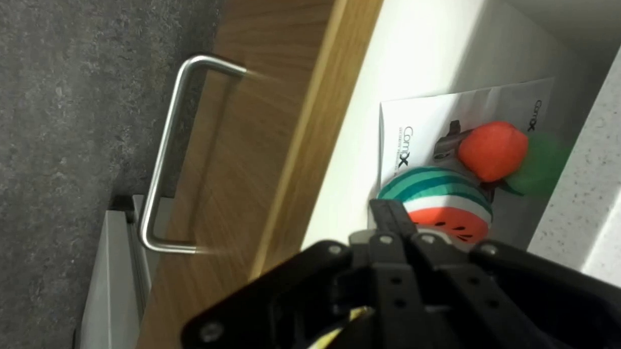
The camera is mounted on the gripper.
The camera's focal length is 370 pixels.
The distance between the lens and the red toy at (493, 149) is 12 inches.
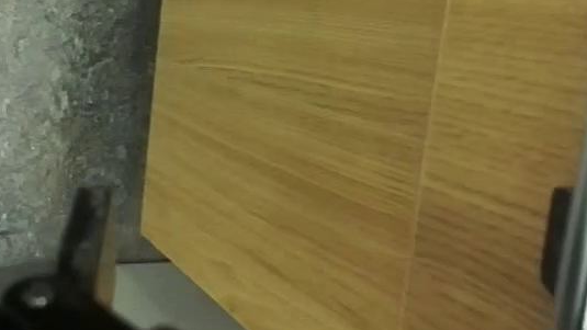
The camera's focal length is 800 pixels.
The distance between the lens and the cabinet door at (311, 44) is 22 inches.
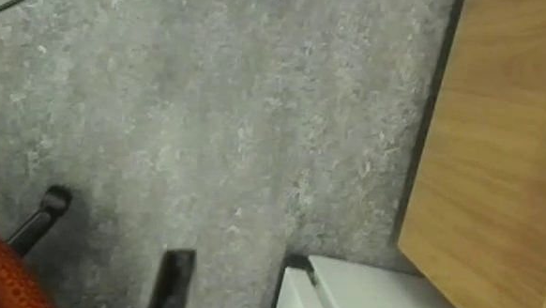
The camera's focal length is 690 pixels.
The distance between the lens and the surface at (136, 66) is 52 inches.
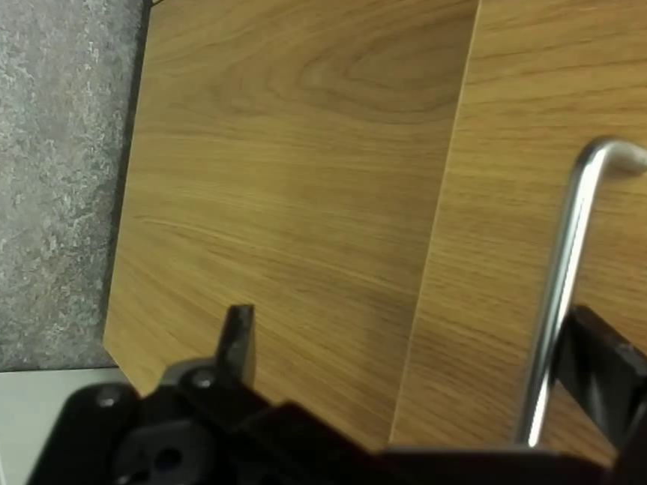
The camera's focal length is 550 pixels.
The distance between the lens and the flat brown wood door at (292, 230) is 15 inches.
